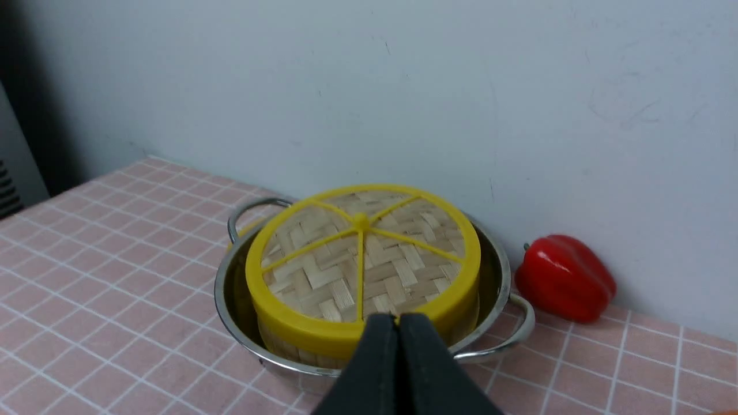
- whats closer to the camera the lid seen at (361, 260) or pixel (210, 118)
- the lid seen at (361, 260)
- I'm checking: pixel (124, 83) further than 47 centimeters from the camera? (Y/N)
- Y
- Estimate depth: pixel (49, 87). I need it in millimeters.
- 1018 millimeters
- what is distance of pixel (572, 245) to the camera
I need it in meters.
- 0.540 meters
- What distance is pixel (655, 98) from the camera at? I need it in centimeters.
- 44.4 centimeters
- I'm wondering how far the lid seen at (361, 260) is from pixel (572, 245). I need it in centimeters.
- 22.5 centimeters
